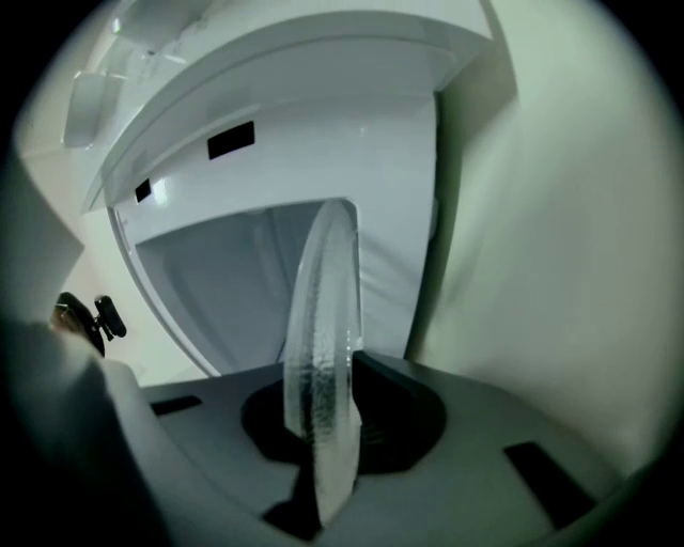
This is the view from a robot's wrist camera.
1. how about the surface at (257, 201), is it farther than 4.5 cm from the camera
True or false?
true
2. Depth of the surface at (348, 197) from the viewer? Answer in a sentence.
The surface at (348, 197) sits about 7.1 cm away.
3. How far away does the surface at (207, 350) sit from the point where this was shot? Tell me briefly.
Somewhere near 14.3 cm.
4. Of the surface at (257, 205) and the surface at (395, 339), which is a longer way from the camera? Answer in a sentence.
I think the surface at (395, 339).
5. What's the camera's distance to the surface at (273, 196)? Answer in a sentence.
The camera is 7.0 cm from the surface at (273, 196).
6. Quick check: how far is the surface at (273, 196) from the surface at (257, 205)? Tell me briefly.
About 1.3 cm.
7. What depth does the camera see the surface at (378, 220) at? Tell me briefly.
6.3 cm or so.
8. If you measured straight from the surface at (207, 350) to the surface at (378, 220) with a ruler, what would you get? Tell me briefly.
Somewhere around 22.3 cm.
